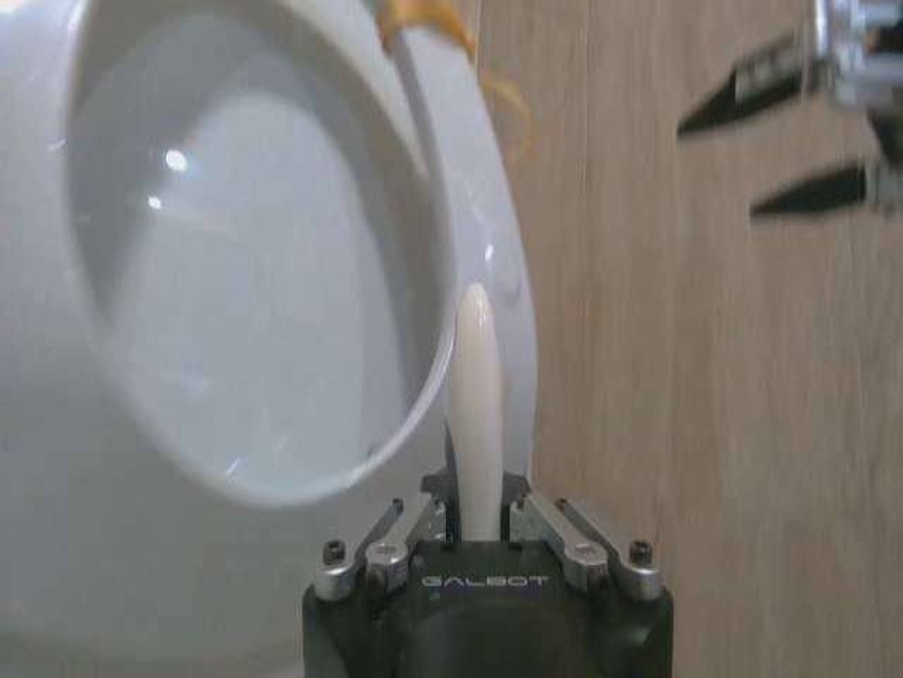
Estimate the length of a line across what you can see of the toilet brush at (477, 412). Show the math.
Physical size: about 2.1 cm
Edge pixels: (447, 412), (502, 412)
Apparent size = 502 - 447 = 55 px
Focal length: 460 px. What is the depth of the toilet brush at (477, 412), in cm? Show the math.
Depth = focal length * physical size / apparent size = 460 * 2.1 / 55 = 17.6 cm
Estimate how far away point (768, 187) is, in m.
0.533
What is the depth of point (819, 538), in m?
0.455
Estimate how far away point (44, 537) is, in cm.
17.5
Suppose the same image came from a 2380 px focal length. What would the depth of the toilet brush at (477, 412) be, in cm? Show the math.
Depth = focal length * physical size / apparent size = 2380 * 2.1 / 55 = 90.9 cm
